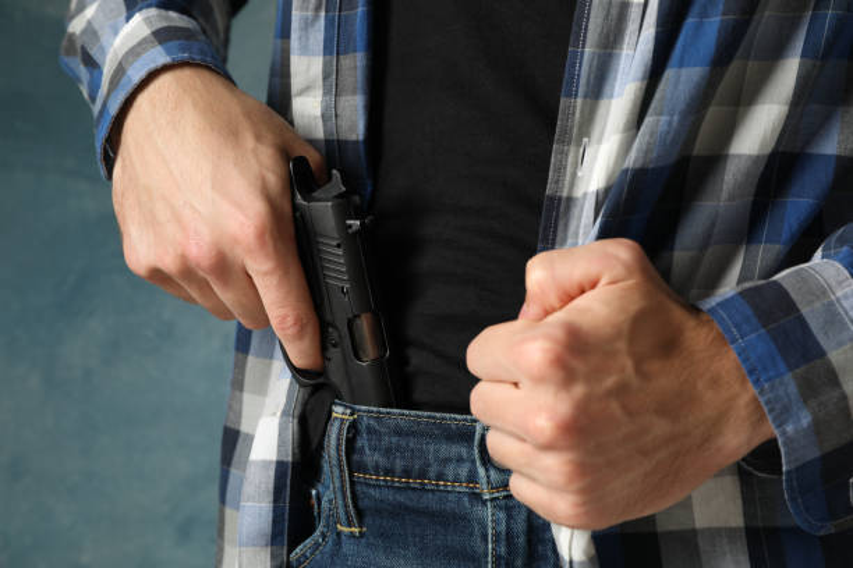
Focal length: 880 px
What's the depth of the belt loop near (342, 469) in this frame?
About 15.4 inches.
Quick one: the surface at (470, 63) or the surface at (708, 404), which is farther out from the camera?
The surface at (470, 63).
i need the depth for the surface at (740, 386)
About 13.0 inches.
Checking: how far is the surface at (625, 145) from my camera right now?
About 14.7 inches.
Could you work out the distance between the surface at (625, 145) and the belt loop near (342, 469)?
About 7.4 inches.
